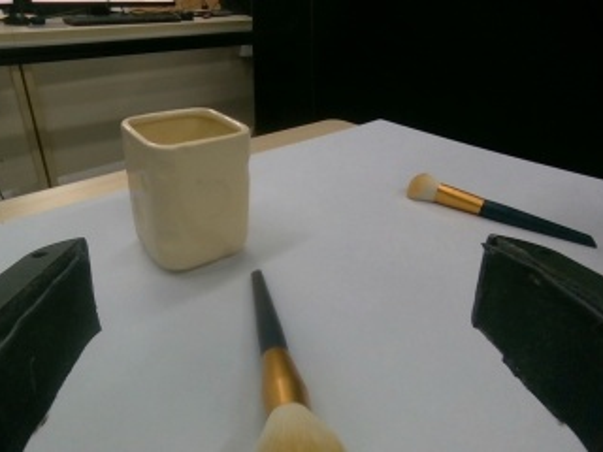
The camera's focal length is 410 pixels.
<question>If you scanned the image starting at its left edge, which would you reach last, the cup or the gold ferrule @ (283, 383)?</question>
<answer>the gold ferrule</answer>
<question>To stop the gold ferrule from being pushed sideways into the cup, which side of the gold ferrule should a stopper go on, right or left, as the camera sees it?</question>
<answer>left</answer>
